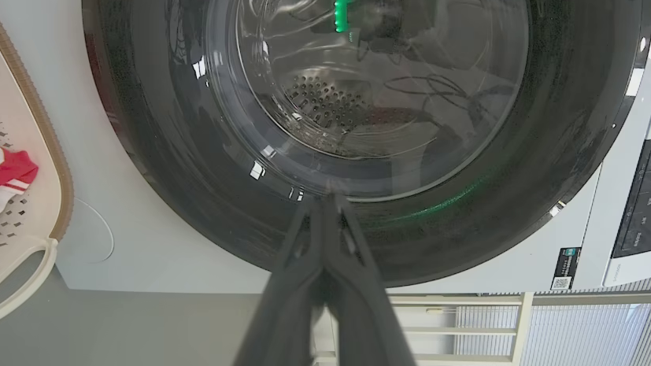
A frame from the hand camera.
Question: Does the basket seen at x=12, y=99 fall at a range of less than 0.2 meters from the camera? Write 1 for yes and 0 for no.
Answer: 0

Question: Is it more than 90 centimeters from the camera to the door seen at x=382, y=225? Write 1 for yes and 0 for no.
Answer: 0

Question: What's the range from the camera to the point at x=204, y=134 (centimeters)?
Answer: approximately 34.6 centimeters

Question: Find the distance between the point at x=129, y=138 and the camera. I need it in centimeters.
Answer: approximately 34.0 centimeters

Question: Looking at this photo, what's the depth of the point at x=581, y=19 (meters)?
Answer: approximately 0.261 meters

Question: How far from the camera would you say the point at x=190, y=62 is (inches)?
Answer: approximately 12.5 inches

